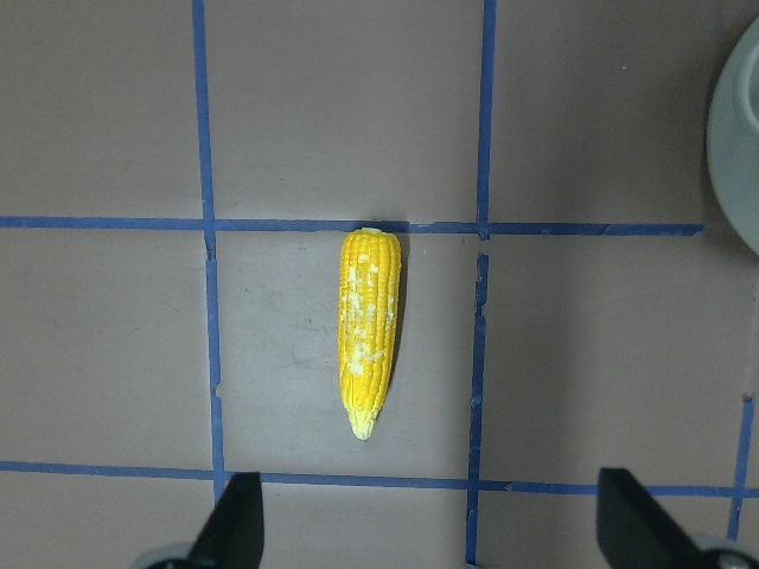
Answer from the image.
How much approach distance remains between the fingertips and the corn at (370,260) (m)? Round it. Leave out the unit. 0.28
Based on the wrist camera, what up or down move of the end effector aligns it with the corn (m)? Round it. up: 0.05
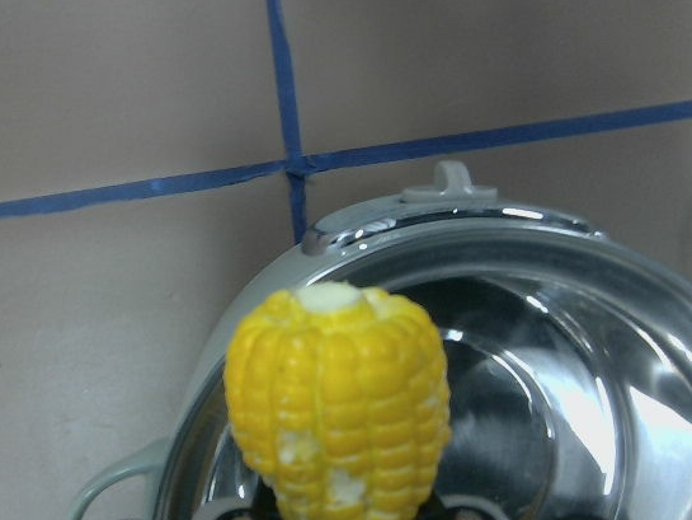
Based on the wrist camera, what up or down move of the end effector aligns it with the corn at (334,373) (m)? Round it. up: 0.04
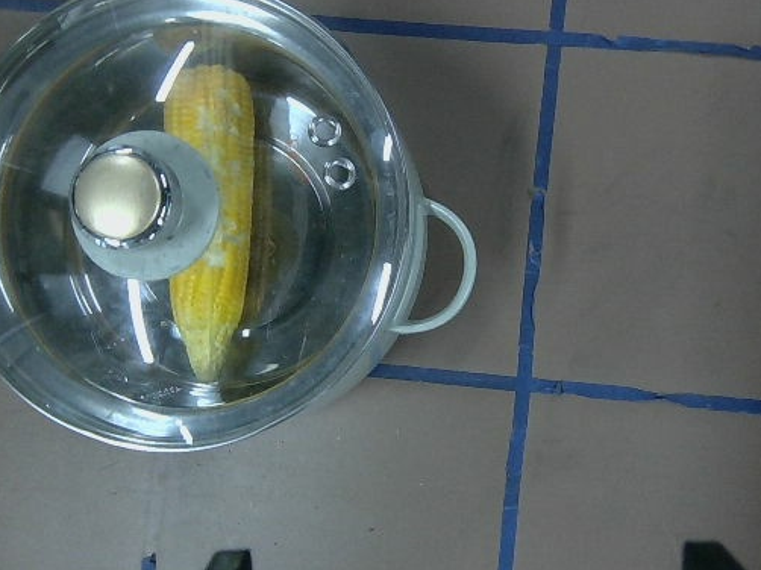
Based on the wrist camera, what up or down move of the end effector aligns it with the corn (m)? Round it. up: 0.15
